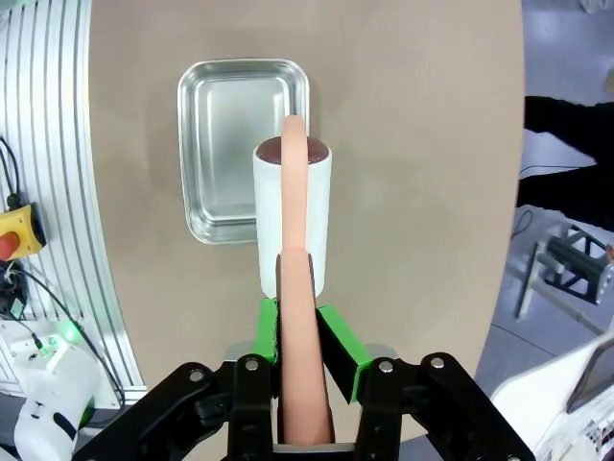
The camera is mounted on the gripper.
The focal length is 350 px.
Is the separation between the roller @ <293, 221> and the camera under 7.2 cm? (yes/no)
No

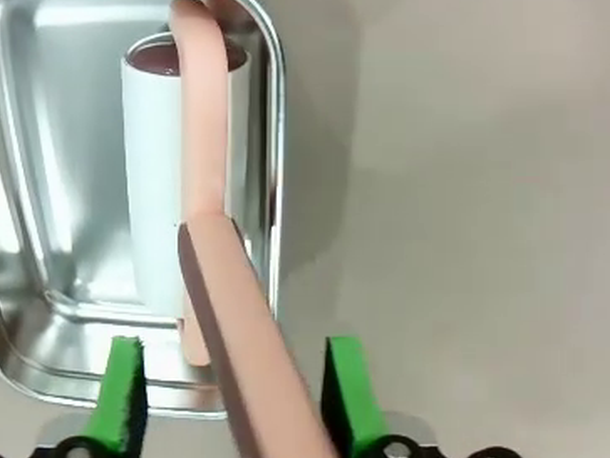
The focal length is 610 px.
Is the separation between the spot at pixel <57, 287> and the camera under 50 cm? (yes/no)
Yes

